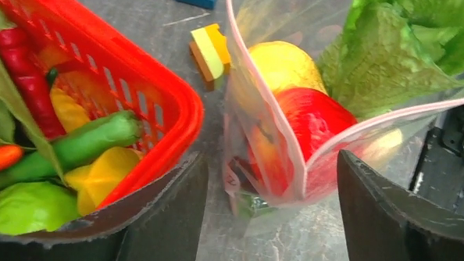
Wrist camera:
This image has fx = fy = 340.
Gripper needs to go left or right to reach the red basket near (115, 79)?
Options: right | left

left

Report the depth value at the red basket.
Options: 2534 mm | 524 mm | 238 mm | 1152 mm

238 mm

